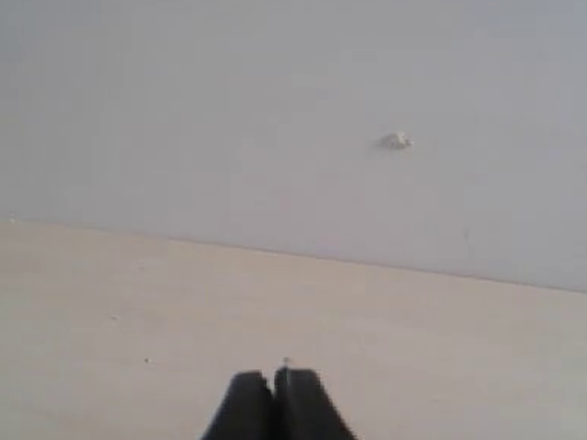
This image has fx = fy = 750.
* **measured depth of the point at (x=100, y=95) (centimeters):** 61.4
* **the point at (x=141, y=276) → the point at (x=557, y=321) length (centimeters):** 36.0
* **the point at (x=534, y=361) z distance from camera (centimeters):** 59.7
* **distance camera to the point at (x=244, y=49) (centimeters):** 60.0
